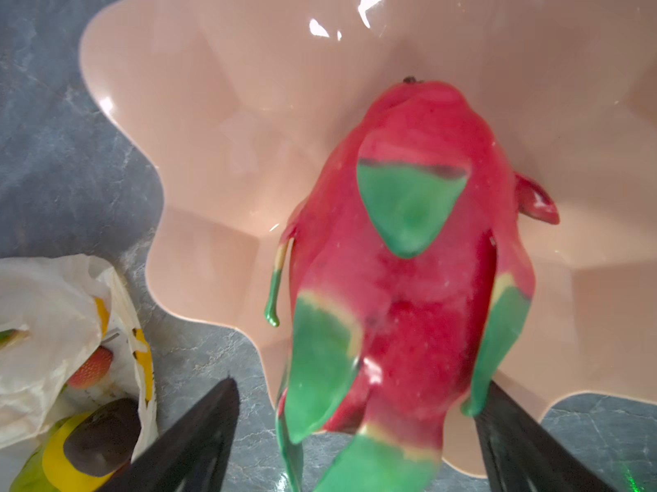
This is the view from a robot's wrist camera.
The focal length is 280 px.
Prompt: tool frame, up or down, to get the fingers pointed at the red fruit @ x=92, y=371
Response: Down.

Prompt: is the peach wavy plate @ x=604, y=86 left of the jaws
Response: Nope.

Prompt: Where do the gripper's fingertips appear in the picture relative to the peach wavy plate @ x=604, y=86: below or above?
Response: Below.

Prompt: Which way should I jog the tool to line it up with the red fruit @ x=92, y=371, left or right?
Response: Left.

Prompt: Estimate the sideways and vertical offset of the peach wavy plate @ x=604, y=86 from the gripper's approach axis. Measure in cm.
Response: Right 10.1cm, up 8.8cm.

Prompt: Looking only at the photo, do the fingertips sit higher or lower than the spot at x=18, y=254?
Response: Lower.

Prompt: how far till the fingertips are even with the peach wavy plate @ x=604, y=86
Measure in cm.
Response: 6.1cm.

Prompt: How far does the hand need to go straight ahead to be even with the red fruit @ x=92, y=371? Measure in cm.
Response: 12.5cm.

